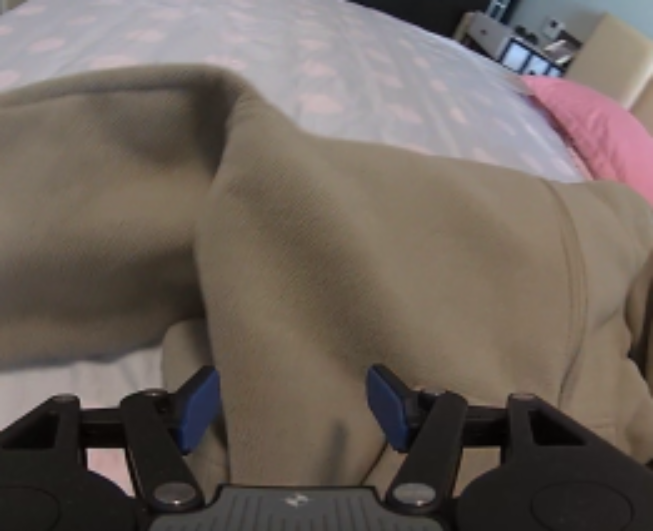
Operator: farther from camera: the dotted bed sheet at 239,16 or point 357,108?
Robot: the dotted bed sheet at 239,16
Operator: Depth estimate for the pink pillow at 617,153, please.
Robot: 886 mm
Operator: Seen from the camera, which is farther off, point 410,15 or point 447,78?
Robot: point 410,15
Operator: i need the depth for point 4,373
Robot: 207 mm
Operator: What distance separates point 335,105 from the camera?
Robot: 606 mm
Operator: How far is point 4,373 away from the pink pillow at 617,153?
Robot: 1294 mm
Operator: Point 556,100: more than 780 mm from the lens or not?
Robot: yep
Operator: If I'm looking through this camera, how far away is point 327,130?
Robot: 547 mm
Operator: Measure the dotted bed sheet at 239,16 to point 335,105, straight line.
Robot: 418 mm
